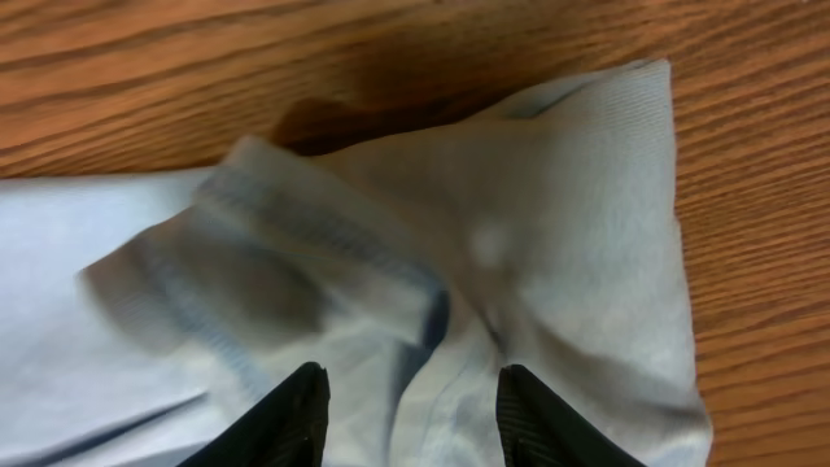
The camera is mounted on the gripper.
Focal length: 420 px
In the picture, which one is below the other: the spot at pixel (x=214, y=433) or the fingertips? the spot at pixel (x=214, y=433)
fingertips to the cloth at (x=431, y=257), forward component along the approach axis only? 1.8 cm
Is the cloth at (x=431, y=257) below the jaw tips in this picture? no
